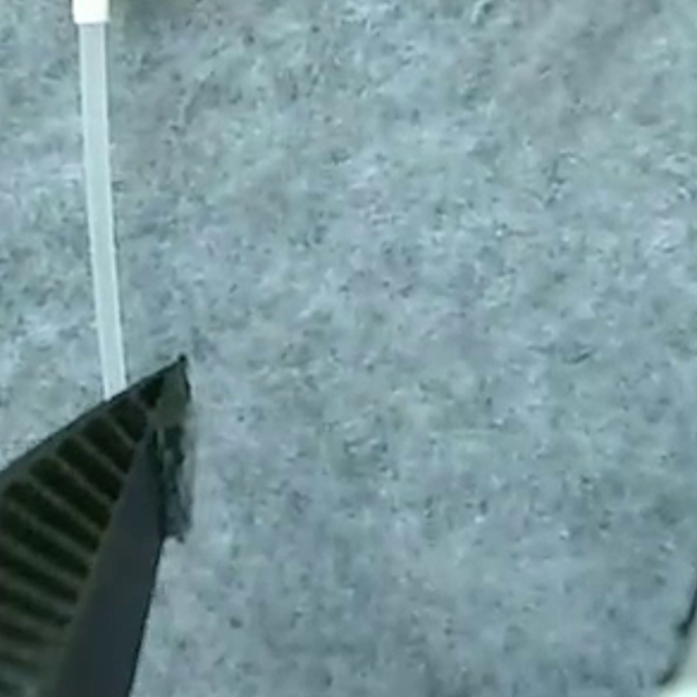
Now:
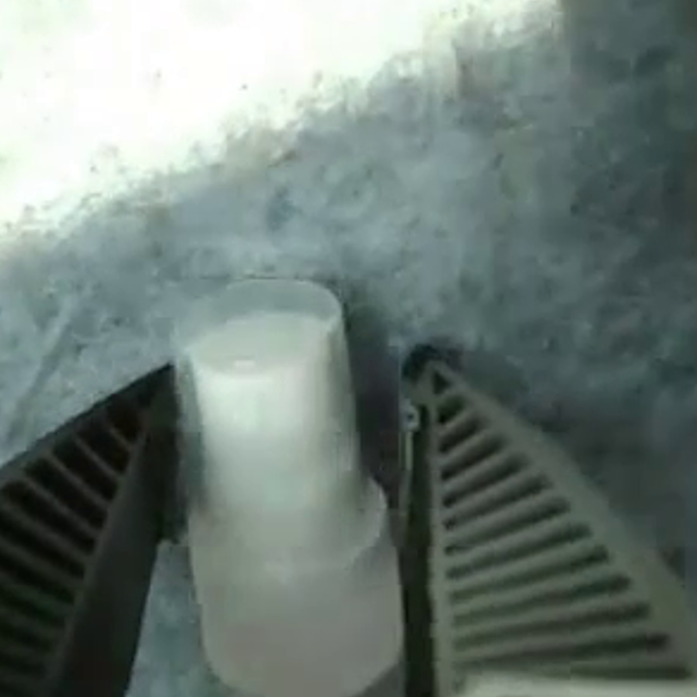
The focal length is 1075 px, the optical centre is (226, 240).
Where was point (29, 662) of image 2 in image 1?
on the gripper
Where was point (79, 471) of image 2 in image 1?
on the gripper
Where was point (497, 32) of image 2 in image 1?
out of view
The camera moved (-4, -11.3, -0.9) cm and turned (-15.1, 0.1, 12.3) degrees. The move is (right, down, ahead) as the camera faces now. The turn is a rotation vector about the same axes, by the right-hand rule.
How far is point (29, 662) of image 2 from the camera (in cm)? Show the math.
Same point in image 1: it moves with the camera, so can't triangulate
Depth by eye ≈ 9.0 cm
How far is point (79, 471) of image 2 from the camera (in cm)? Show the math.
Same point in image 1: it moves with the camera, so can't triangulate
Depth by eye ≈ 10.9 cm
